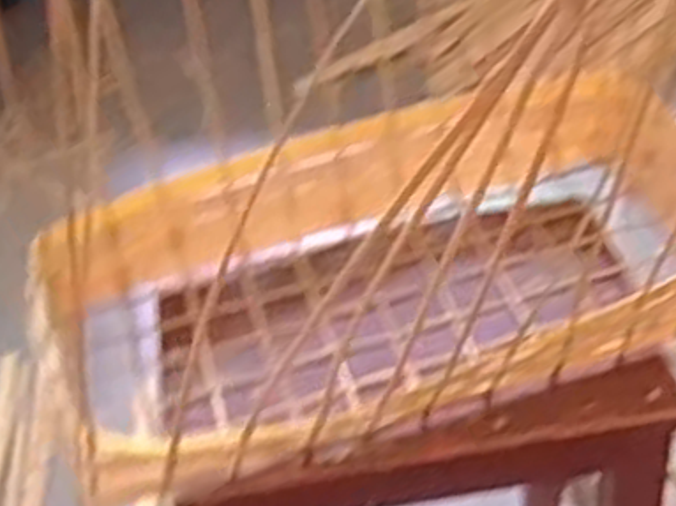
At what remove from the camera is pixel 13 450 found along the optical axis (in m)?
1.160

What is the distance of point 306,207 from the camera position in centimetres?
81.8

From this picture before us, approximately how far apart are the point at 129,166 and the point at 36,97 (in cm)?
17.5

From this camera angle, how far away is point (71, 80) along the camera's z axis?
1.607 metres

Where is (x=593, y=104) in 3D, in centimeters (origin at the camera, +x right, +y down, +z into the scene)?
(18.8, -10.9, 84.4)

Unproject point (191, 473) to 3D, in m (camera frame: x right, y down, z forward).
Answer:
(-0.083, 0.125, 0.645)

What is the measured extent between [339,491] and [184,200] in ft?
0.763

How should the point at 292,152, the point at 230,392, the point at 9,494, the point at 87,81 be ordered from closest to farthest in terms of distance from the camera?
the point at 230,392, the point at 292,152, the point at 9,494, the point at 87,81

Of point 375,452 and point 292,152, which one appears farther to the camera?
point 292,152

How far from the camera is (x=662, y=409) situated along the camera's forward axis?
69.9 cm

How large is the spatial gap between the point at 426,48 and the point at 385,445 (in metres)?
1.251

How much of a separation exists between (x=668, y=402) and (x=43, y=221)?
104.1 cm

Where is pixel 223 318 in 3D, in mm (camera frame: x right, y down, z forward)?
(-78, 45, 781)

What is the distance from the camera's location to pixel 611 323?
66.9 centimetres

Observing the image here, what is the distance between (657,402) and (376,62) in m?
1.234

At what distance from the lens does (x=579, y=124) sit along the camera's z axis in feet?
2.788

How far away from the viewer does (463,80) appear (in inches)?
64.85

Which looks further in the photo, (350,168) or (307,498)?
(350,168)

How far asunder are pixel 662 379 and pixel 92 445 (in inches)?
13.87

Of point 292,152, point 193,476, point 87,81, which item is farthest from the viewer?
point 87,81

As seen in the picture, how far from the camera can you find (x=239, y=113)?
2480 millimetres

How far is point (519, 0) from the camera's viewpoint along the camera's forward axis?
6.082 ft

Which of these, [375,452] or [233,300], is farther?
[233,300]
